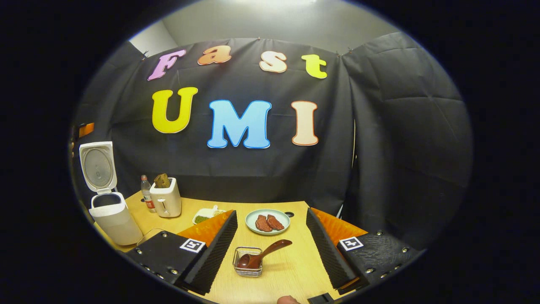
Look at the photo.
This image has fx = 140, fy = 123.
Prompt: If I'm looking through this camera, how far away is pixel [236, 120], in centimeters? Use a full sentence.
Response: Seen from the camera, pixel [236, 120] lies at a depth of 72.2 cm.

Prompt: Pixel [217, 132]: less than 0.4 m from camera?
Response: No.

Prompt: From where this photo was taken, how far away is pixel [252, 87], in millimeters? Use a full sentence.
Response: The estimated depth of pixel [252, 87] from the camera is 713 mm.

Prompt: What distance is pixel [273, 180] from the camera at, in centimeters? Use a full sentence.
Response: The estimated depth of pixel [273, 180] from the camera is 78.5 cm.

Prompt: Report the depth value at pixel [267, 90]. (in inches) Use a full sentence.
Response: The depth of pixel [267, 90] is 28.8 in.

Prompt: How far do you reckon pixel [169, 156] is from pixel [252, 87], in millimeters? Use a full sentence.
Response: The straight-line distance between pixel [169, 156] and pixel [252, 87] is 688 mm.

